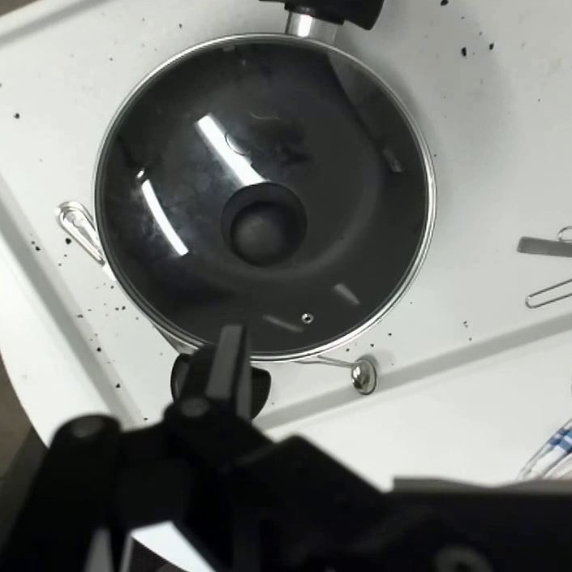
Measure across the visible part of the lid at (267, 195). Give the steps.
Physical span ≈ 26.4 cm
Endpoints: (99, 160), (427, 229)
Span in the image = √((427 - 99)² + (229 - 160)²) = 335 px
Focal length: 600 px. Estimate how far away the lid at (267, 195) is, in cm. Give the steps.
Distance = focal length × physical span / span in the image = 600 × 26.4 / 335 = 47.3 cm
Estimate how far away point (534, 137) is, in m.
0.530
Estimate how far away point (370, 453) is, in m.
0.658
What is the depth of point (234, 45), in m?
0.420
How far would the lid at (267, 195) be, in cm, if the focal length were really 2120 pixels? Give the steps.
Distance = focal length × physical span / span in the image = 2120 × 26.4 / 335 = 167.1 cm
